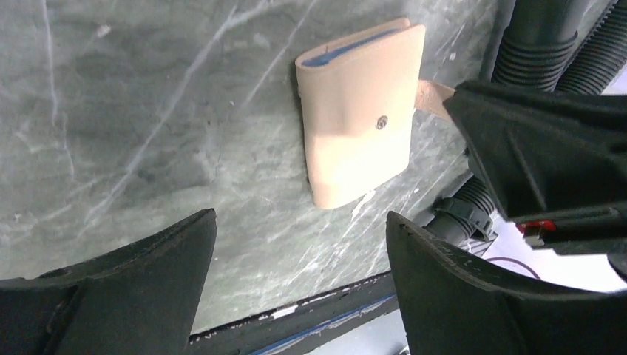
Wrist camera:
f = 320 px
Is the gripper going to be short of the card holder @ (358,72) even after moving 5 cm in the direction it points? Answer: Yes.
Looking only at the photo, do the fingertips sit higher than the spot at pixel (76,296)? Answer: Yes.
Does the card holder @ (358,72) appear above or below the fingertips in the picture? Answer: Above.
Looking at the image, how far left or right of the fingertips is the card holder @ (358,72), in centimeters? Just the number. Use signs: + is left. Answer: -2.8
